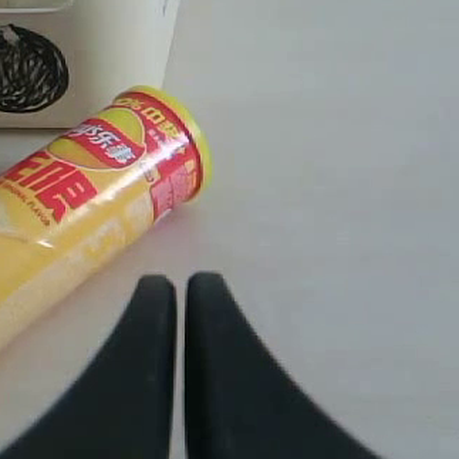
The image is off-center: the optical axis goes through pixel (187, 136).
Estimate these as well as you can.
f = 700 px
What translation, in cm, carries the fingertip point onto the yellow-orange tube? Express it along the camera axes: x forward, y left, z up.
(17.4, 7.4, -1.7)
